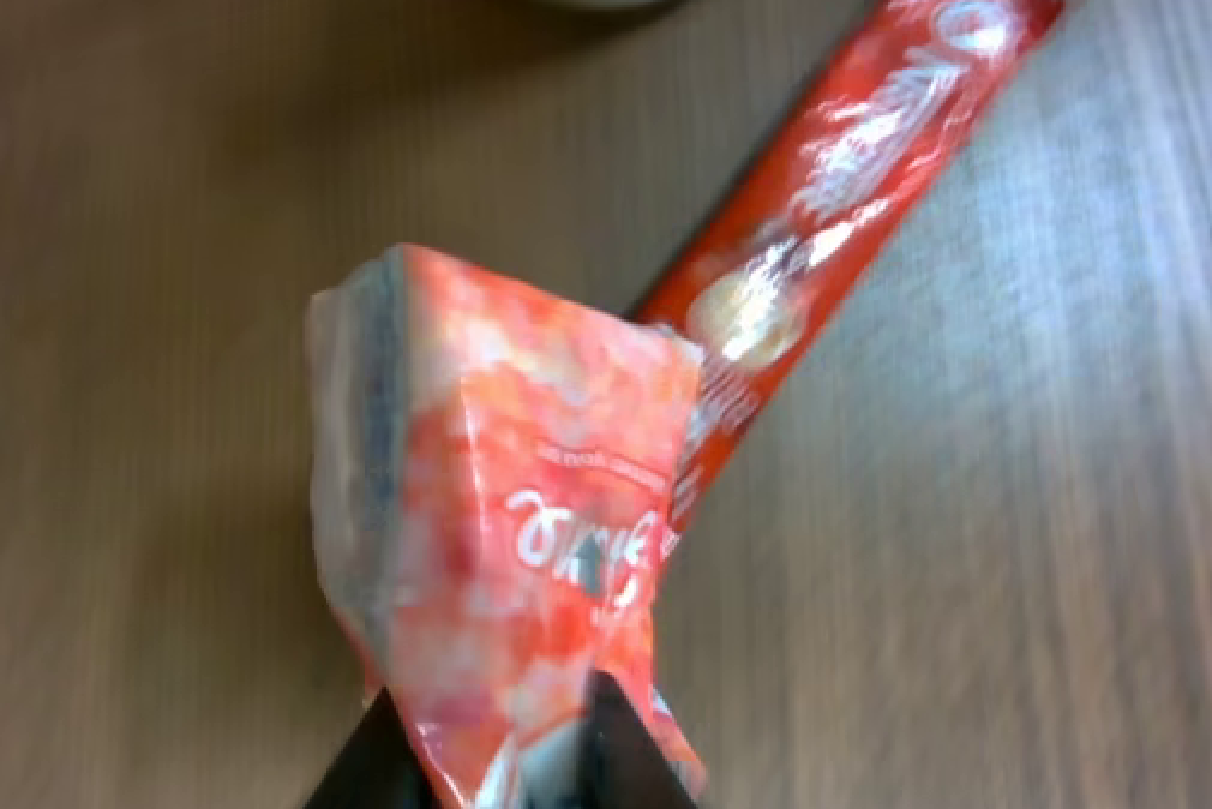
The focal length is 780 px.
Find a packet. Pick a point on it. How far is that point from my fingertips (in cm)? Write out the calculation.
Where the fingertips would meet: pixel (509, 708), depth: about 9.5 cm
Packet: pixel (505, 402), depth: about 8.3 cm
Forward = object depth - fingertip depth = 8.3 - 9.5 = -1.2 cm
Right of the fingertips: about 0.0 cm
Down from the fingertips: about -3.7 cm
Distance = sqrt(forward^2 + right^2 + down^2) = sqrt((-1.2)^2 + 0.0^2 + (-3.7)^2) = 3.9 cm
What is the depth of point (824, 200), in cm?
14.7
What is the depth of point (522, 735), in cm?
7.6
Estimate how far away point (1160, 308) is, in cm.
15.7
